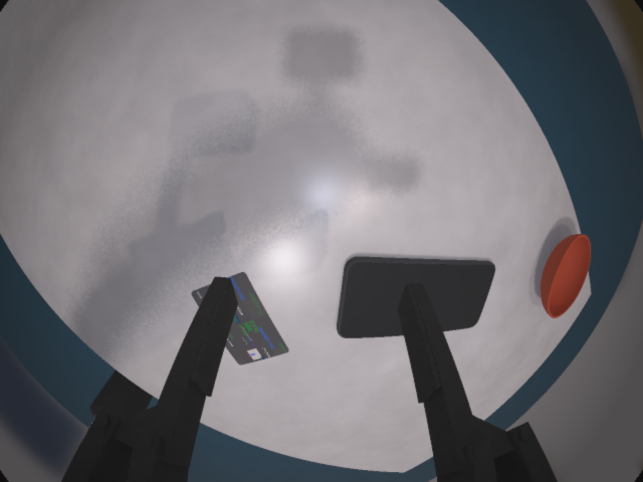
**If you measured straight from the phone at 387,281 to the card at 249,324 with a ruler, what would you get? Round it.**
0.12 m.

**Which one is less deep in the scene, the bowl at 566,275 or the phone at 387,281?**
The phone.

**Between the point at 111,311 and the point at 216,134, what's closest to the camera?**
The point at 216,134.

